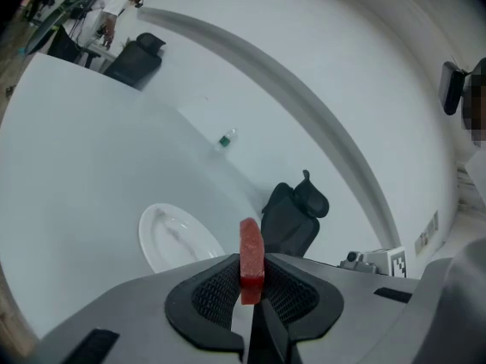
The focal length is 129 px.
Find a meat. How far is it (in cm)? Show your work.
Pixel: (252, 250)
Opposite edges: (239, 261), (264, 261)
Apparent size = 264 - 239 = 25 px
Actual size ~ 1.9 cm
Depth = focal length * actual size / apparent size = 129 * 1.9 / 25 = 9.8 cm
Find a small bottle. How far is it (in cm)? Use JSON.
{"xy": [224, 138], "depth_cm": 84.2}
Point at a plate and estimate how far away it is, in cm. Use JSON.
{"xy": [172, 237], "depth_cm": 16.8}
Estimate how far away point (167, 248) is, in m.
0.15
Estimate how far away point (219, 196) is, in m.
0.41
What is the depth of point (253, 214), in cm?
51.6
